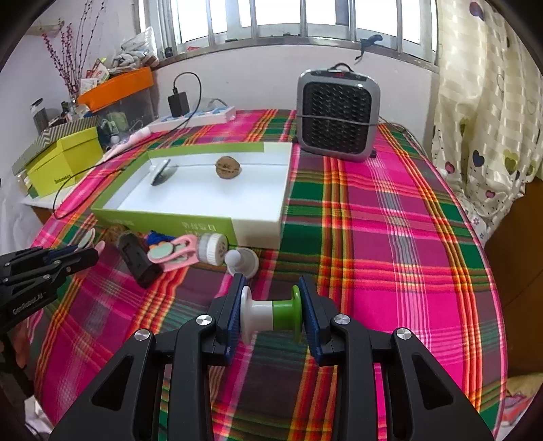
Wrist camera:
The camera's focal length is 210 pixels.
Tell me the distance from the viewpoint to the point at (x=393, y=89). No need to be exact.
17 inches
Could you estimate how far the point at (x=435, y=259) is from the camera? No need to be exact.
6 inches
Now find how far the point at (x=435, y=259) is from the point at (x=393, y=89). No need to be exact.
21 inches
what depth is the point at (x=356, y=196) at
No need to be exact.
9 inches
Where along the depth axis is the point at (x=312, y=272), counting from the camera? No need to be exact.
7 inches
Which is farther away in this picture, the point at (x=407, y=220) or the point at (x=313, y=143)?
the point at (x=313, y=143)
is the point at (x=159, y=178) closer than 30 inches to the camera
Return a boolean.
true
